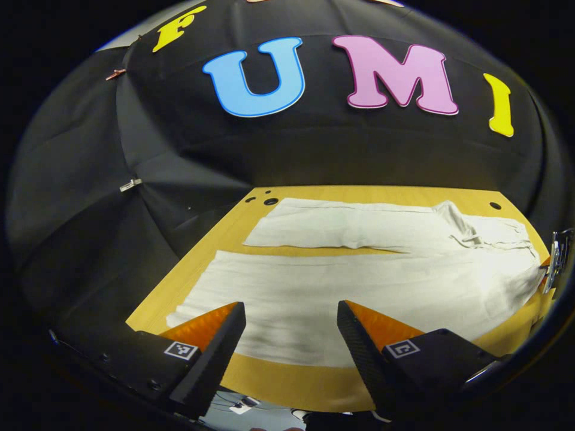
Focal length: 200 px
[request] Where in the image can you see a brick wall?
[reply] I'd need a view that shows the brick wall, and this one doesn't.
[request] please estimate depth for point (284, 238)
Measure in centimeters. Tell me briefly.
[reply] 47.2 cm from the camera.
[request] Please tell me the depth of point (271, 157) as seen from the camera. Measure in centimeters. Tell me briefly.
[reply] 66.7 cm or so.
